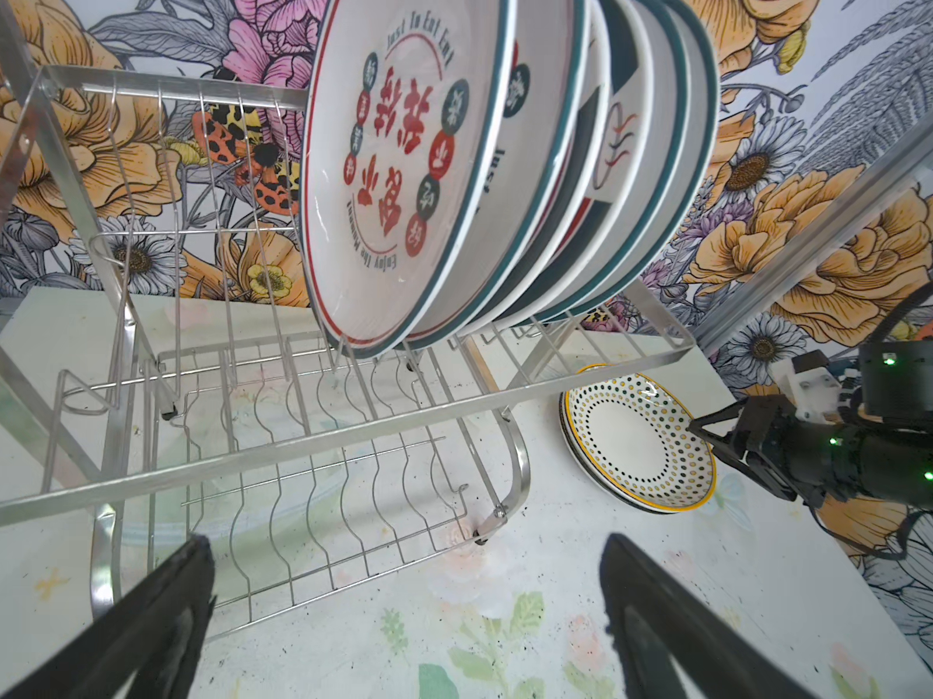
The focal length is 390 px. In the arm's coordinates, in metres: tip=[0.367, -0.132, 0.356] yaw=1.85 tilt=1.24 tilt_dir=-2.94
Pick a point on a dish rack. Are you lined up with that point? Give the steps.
Dish rack: pixel (328, 447)
Where the gripper would land, going straight down: (313, 694)
Error right in the picture ≈ -0.022 m, after correcting for the viewing angle (in raw pixels, the point is right of the landing spot)
Error up in the picture ≈ 0.041 m
Picture right, in the arm's axes = (cos(yaw), sin(yaw)) = (cos(1.85), sin(1.85)) = (-0.276, 0.961)
Picture up, in the arm's axes = (-sin(yaw), cos(yaw)) = (-0.961, -0.276)
Move = error right × picture right + error up × picture up = -0.022 × (-0.276, 0.961) + 0.041 × (-0.961, -0.276) = (-0.033, -0.032) m
New position = tip + move = (0.367, -0.132) + (-0.033, -0.032) = (0.334, -0.164) m
Length of the move = √((-0.033)² + (-0.032)²) = 0.046 m
Lined up (within 0.02 m)? 0.046 ≥ 0.02, so no
